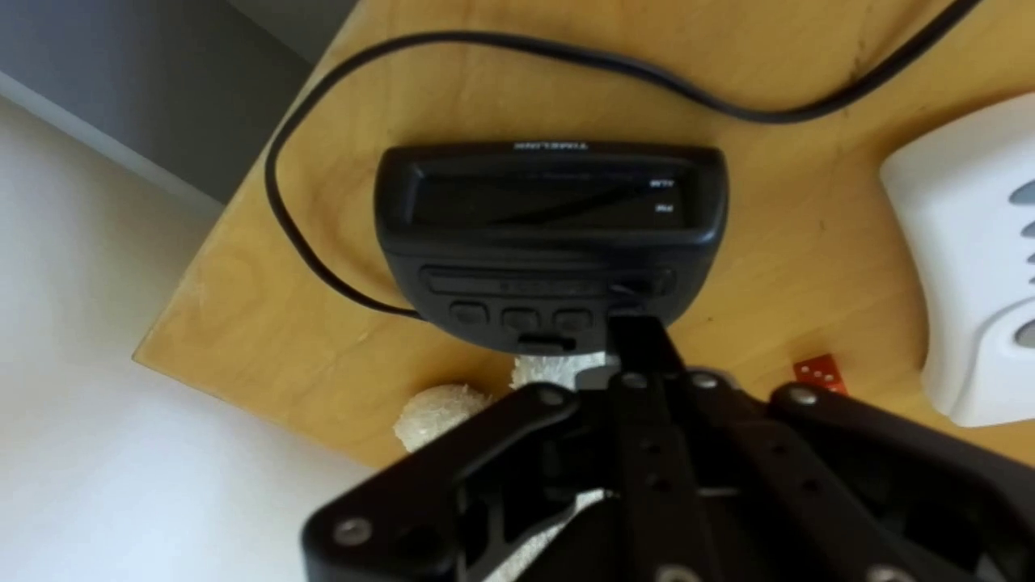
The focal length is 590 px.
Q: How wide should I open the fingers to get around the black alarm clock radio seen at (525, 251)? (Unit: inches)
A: approx. 2.6 inches
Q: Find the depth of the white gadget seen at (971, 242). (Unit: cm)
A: approx. 15.9 centimeters
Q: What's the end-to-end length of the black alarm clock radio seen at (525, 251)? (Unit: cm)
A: approx. 9.2 centimeters
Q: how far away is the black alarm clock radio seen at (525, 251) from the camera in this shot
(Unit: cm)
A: approx. 15.9 centimeters
